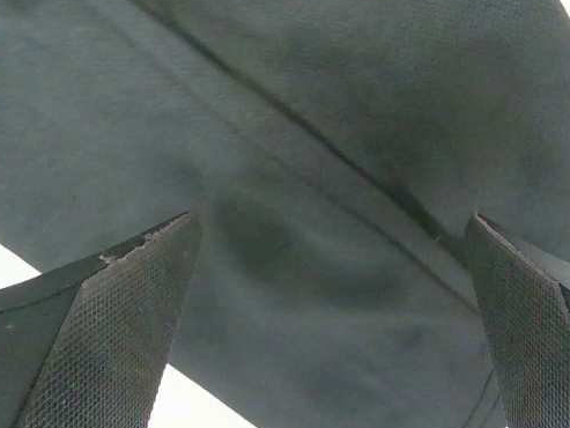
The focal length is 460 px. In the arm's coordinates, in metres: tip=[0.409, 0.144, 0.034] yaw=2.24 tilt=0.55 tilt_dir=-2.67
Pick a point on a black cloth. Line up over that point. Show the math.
Black cloth: pixel (334, 72)
Going straight down, the gripper lands at: (327, 203)
Gap right in the image ≈ 0.003 m
Gap up in the image ≈ 0.046 m
Image right, in the arm's axes = (cos(yaw), sin(yaw)) = (cos(2.24), sin(2.24)) = (-0.620, 0.784)
Image up, in the arm's axes = (-sin(yaw), cos(yaw)) = (-0.784, -0.620)
Move = gap right · image right + gap up · image up = 0.003 · (-0.620, 0.784) + 0.046 · (-0.784, -0.620) = (-0.038, -0.026) m
New position = tip + move = (0.409, 0.144) + (-0.038, -0.026) = (0.371, 0.118) m
Length of the move = √((-0.038)² + (-0.026)²) = 0.046 m
Already lined up (within 0.02 m)? 0.046 ≥ 0.02, so no
